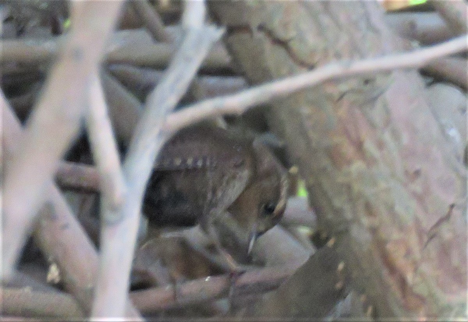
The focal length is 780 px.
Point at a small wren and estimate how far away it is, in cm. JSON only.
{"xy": [217, 186], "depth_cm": 39.7}
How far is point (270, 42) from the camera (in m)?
0.29
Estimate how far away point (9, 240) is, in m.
0.20
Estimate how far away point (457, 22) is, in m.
0.30
